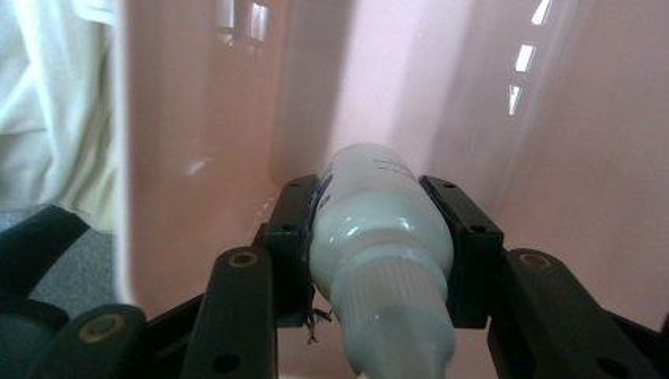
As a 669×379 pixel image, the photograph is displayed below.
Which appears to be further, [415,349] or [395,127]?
[395,127]

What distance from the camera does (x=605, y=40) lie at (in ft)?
0.555

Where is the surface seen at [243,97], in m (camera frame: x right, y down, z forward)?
(-0.048, -0.049, 0.184)

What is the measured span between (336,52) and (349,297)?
0.494 ft

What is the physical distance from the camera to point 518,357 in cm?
6.3

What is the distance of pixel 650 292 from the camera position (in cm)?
21.3

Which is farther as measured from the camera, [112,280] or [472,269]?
[112,280]

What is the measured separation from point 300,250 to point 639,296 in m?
0.248

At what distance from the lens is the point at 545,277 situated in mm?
65

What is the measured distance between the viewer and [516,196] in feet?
0.654

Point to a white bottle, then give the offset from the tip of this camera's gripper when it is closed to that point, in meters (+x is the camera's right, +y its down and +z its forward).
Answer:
(379,229), offset (0.001, 0.002, -0.040)

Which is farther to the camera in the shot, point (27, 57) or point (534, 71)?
point (27, 57)

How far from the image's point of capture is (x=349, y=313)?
2.37 inches

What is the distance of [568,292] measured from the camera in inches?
2.40

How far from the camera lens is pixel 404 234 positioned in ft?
0.234

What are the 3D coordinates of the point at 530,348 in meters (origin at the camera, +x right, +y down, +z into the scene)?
(0.032, 0.026, 0.056)

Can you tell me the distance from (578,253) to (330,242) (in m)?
0.203

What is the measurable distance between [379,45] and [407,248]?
0.142 meters
